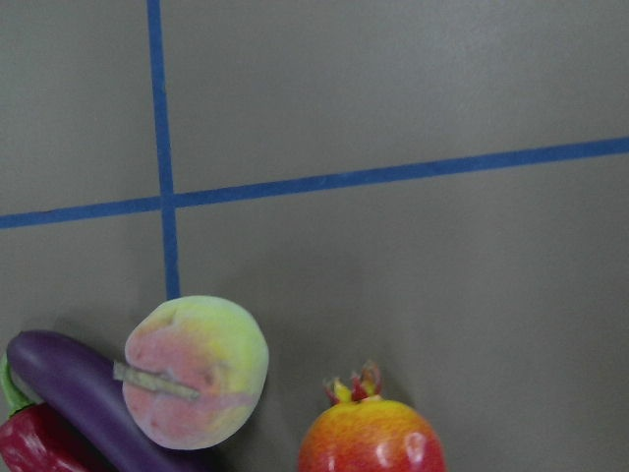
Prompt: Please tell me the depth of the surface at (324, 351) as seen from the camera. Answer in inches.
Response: 11.5

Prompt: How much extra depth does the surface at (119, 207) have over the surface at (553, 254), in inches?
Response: 1.9

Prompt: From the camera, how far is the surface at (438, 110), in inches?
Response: 11.6

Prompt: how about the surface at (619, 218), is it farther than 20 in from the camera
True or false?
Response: false

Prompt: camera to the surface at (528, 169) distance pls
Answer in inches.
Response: 11.1

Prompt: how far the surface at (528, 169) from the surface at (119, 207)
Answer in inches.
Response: 10.9

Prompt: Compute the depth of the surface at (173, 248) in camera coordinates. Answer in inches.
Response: 12.4

